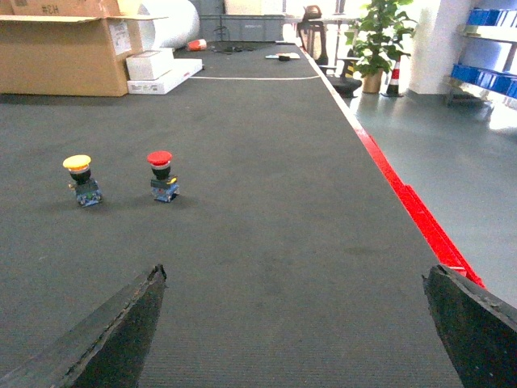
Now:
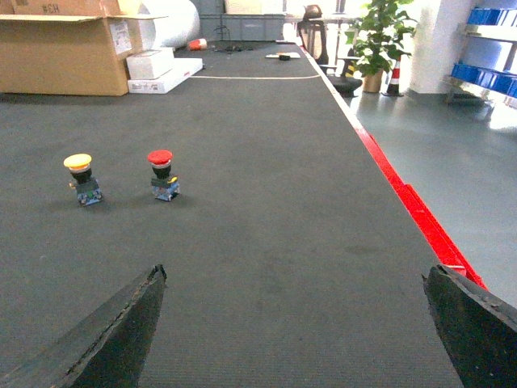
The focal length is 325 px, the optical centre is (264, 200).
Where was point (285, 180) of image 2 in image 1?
[285, 181]
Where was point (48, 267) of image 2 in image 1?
[47, 268]
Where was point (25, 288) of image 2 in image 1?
[24, 290]
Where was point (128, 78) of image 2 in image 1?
[128, 78]
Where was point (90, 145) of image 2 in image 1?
[90, 146]
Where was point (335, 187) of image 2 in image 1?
[335, 188]
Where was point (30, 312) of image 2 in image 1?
[28, 314]
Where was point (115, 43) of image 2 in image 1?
[114, 43]
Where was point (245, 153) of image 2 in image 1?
[244, 153]
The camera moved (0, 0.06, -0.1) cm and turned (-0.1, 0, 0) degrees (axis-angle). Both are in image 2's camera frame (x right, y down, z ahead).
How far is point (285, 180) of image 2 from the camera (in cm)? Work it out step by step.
In image 1: (285, 181)
Lens distortion: small
Without the rotation = (285, 181) rotated by (0.1, 0, 0) degrees = (285, 180)
Shift in x = 285 - 285 = 0 px, too small to triangulate
Estimated depth ≈ 62.8 cm
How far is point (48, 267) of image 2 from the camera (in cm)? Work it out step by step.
In image 1: (47, 268)
Lens distortion: small
Without the rotation = (47, 268) rotated by (0.1, 0, 0) degrees = (47, 267)
Shift in x = 47 - 48 = -1 px, too small to triangulate
Estimated depth ≈ 41.2 cm
